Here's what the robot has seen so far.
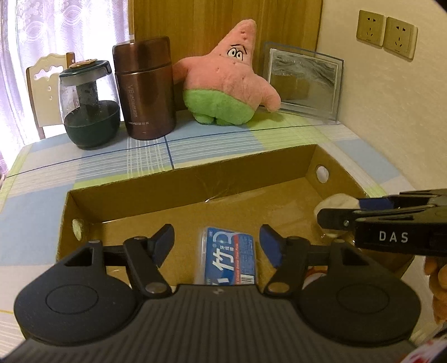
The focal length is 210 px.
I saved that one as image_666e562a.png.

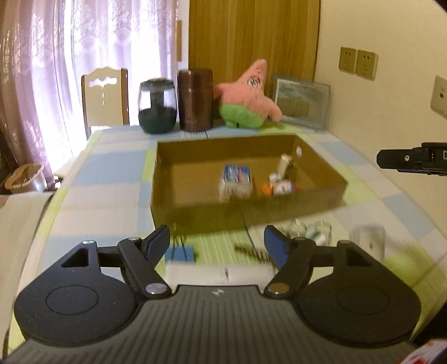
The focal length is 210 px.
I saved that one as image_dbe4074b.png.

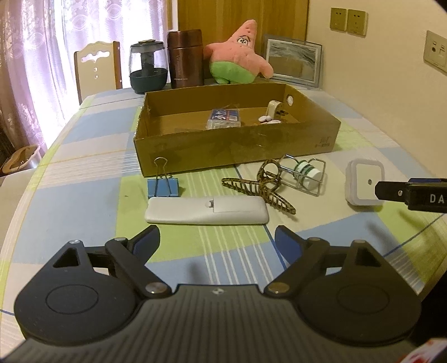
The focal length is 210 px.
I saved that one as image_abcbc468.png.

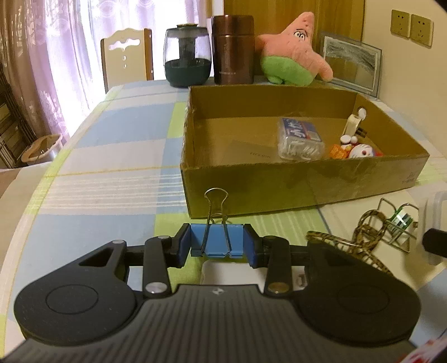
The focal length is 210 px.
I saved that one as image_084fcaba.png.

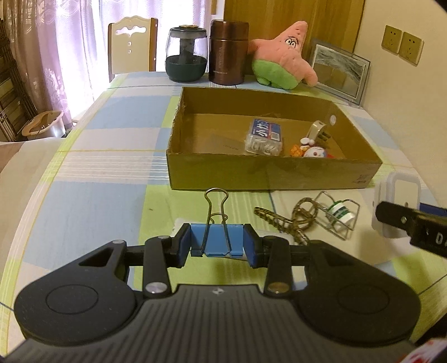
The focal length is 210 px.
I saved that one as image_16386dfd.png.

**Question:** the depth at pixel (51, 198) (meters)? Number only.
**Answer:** 0.249

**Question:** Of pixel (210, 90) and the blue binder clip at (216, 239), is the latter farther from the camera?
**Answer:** no

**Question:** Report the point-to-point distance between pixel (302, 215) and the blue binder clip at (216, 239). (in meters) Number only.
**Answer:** 0.165

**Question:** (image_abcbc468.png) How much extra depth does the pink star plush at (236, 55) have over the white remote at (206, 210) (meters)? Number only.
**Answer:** 0.316

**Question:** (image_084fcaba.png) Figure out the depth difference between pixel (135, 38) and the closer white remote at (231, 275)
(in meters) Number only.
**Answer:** 0.758

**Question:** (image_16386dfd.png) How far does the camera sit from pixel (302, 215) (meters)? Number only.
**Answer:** 0.263

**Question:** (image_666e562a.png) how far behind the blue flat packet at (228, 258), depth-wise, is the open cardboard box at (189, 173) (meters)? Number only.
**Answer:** 0.061

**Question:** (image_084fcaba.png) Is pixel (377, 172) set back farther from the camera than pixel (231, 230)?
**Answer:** yes

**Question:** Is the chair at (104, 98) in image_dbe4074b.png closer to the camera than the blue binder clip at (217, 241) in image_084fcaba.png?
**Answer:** no

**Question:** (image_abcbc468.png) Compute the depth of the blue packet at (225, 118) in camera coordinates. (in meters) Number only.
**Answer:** 0.351

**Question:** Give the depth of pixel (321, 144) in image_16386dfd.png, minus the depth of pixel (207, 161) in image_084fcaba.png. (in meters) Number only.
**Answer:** 0.122

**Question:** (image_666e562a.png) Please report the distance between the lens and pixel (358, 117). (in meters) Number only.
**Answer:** 0.443

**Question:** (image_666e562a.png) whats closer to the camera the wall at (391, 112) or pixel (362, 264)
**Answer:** pixel (362, 264)

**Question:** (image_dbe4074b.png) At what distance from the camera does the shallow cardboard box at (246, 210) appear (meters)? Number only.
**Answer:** 0.303

